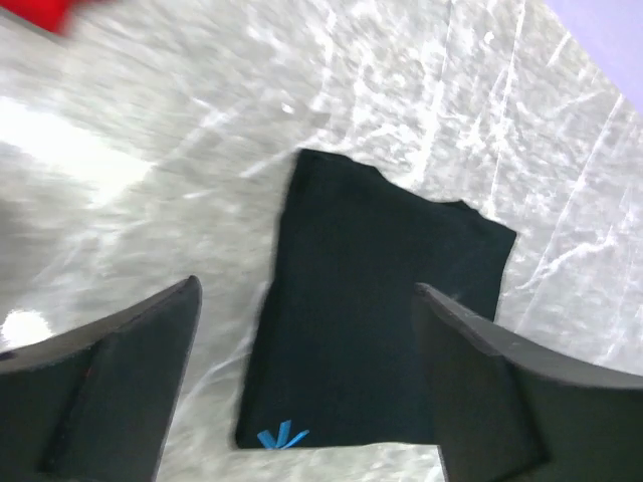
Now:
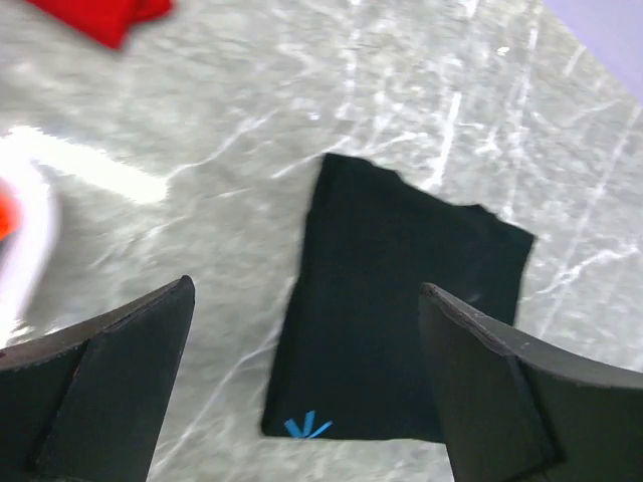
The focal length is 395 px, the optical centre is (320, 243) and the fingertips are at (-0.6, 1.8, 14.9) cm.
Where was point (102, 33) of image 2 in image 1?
[41, 11]
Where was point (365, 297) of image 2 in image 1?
[343, 301]
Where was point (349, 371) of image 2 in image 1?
[326, 377]
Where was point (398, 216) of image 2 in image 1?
[377, 215]
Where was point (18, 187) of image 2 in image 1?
out of view
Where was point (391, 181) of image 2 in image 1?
[370, 177]
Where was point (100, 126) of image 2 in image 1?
[44, 119]
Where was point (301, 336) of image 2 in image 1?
[275, 344]
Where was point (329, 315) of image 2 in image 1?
[305, 321]
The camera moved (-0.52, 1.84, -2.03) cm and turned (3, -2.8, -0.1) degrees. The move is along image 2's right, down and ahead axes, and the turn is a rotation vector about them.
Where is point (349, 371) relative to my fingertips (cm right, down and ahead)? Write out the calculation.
In image 1: (326, 377)
Lens distortion: small
With the camera's turn undone = (326, 377) rotated by (-3, 2.8, 0.1) degrees = (345, 401)
Disparity in y = 401 − 371 = 30 px
Pixels from centre = 401 − 243 = 158 px
Depth = (focal length × move down − pixels from centre × move ahead) ÷ disparity = (395 × 1.84 − 158 × (-2.03)) ÷ 30 = (726.8 − (-320.74)) ÷ 30 = 1047.54 ÷ 30 = 34.9 cm
Right of the camera = (x − centre x) × depth ÷ focal length = (349 − 320) × 34.9 ÷ 395 = 2.6 cm
Down from the camera = (y − centre y) × depth ÷ focal length = (371 − 243) × 34.9 ÷ 395 = 11.3 cm
Offset = (right, down, depth) − fingertips = (2.6, 11.3, 34.9) − (-0.6, 1.8, 14.9) = (3.2, 9.5, 20.0) cm
If I closed now, would that point be between the fingertips? no
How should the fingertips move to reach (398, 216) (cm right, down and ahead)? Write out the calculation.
In image 1: (377, 215)
Lens distortion: small
With the camera's turn undone = (377, 215) rotated by (-3, 2.8, 0.1) degrees = (397, 236)
Disparity in y = 236 − 216 = 20 px
Pixels from centre = 236 − 243 = -7 px
Depth = (focal length × move down − pixels from centre × move ahead) ÷ disparity = (395 × 1.84 − (-7) × (-2.03)) ÷ 20 = (726.8 − 14.21) ÷ 20 = 712.59 ÷ 20 = 35.6 cm
Right of the camera = (x − centre x) × depth ÷ focal length = (398 − 320) × 35.6 ÷ 395 = 7.0 cm
Down from the camera = (y − centre y) × depth ÷ focal length = (216 − 243) × 35.6 ÷ 395 = -2.4 cm
Offset = (right, down, depth) − fingertips = (7.0, -2.4, 35.6) − (-0.6, 1.8, 14.9) = (7.6, -4.2, 20.7) cm
If I closed now, would that point be between the fingertips? no
